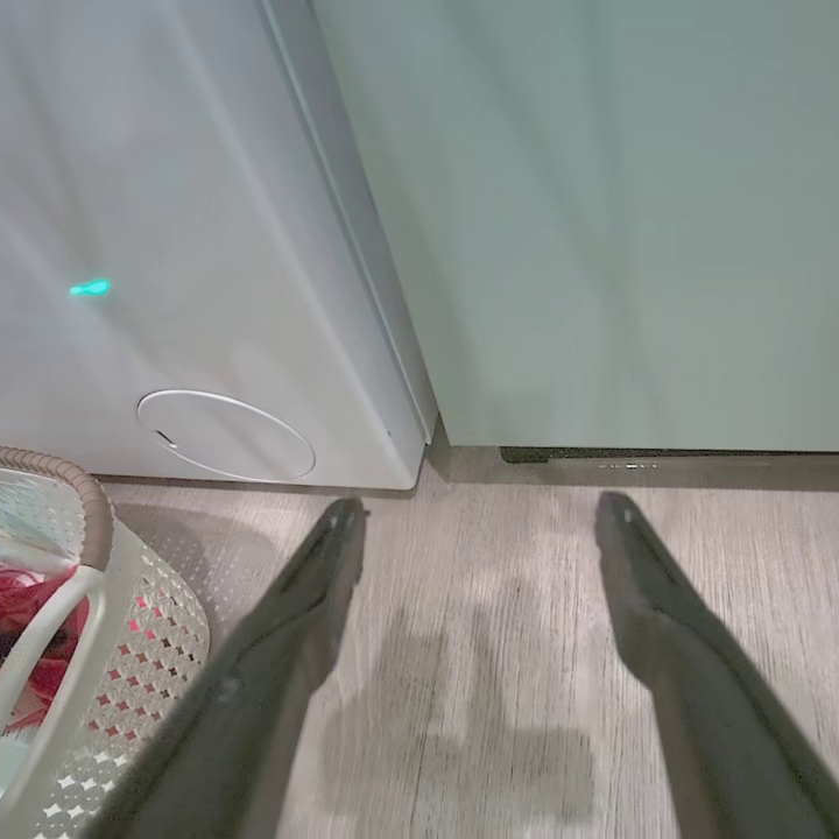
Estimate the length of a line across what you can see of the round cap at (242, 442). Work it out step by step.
Actual span ≈ 11.3 cm
Edge pixels: (138, 404), (312, 468)
Apparent span = sqrt((312 - 138)^2 + (468 - 404)^2) = 185 px
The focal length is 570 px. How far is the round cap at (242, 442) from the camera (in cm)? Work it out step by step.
Distance = focal length * actual span / apparent span = 570 * 11.3 / 185 = 34.8 cm
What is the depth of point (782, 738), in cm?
6.1
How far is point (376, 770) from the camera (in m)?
0.333
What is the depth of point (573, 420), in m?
0.311
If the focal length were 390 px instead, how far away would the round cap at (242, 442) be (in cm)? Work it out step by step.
Distance = focal length * actual span / apparent span = 390 * 11.3 / 185 = 23.8 cm
